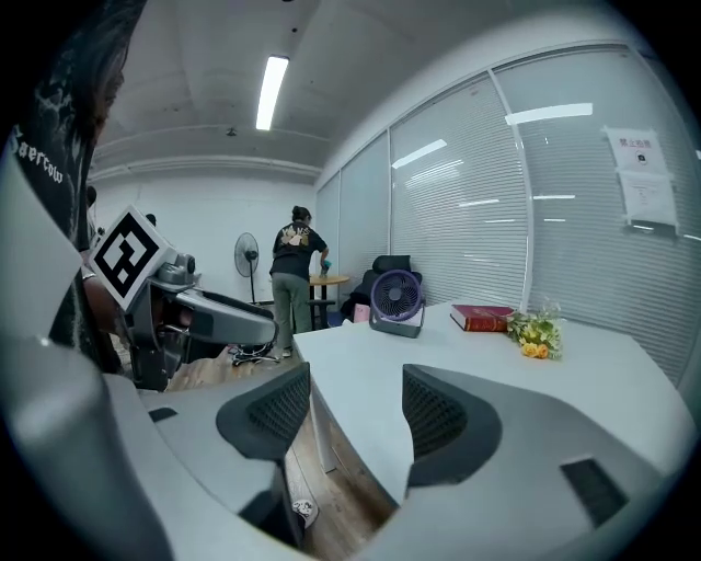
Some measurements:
Question: Figure out whether the fan near (395, 302) or the spot at pixel (410, 393) is nearer the camera. Use a full sentence.
Answer: In the depth comparison of the spot at pixel (410, 393) and the fan near (395, 302), the closer one is the spot at pixel (410, 393).

Question: Which is closer to the camera if you compare the spot at pixel (332, 282) and the spot at pixel (344, 311)? Use a full sentence.
Answer: Of the spot at pixel (332, 282) and the spot at pixel (344, 311), the shallower in depth is the spot at pixel (344, 311).

Question: Guess how far the spot at pixel (426, 312) is from the lens. Use a full sentence.
Answer: Seen from the camera, the spot at pixel (426, 312) lies at a depth of 2.3 feet.

Question: At what distance from the camera does the spot at pixel (388, 256) appear? Use a full sentence.
Answer: Seen from the camera, the spot at pixel (388, 256) lies at a depth of 4.6 feet.

Question: distance camera the spot at pixel (346, 171)
Use a full sentence.
Answer: Relative to the camera, the spot at pixel (346, 171) sits at a depth of 7.1 feet.

Question: distance from camera to the spot at pixel (356, 242)? Use a full sentence.
Answer: The camera's distance to the spot at pixel (356, 242) comes out to 6.7 feet.

